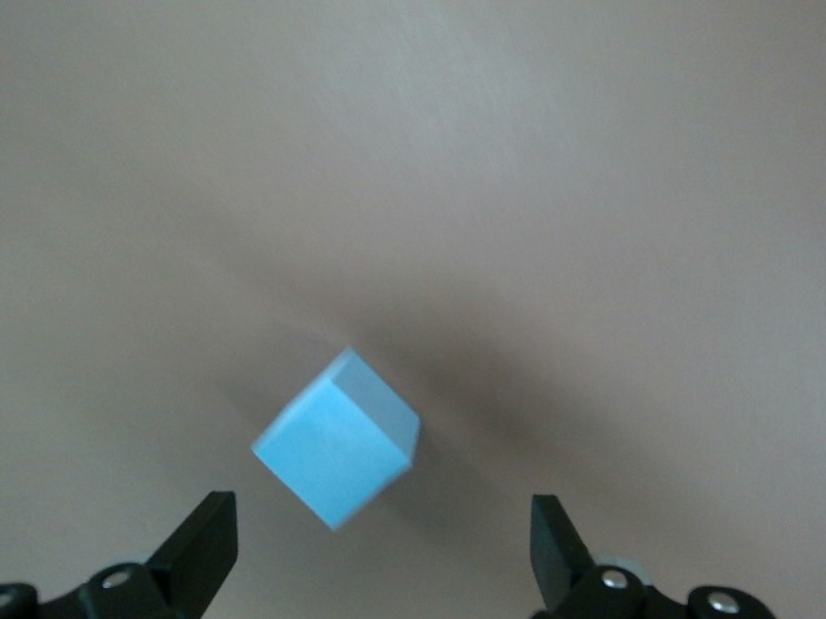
To grasp the blue block at (338, 451), the jaws have to slide left.
Projected onto the approach axis, the distance from the fingertips to the blue block at (338, 451) comes to 59 millimeters.
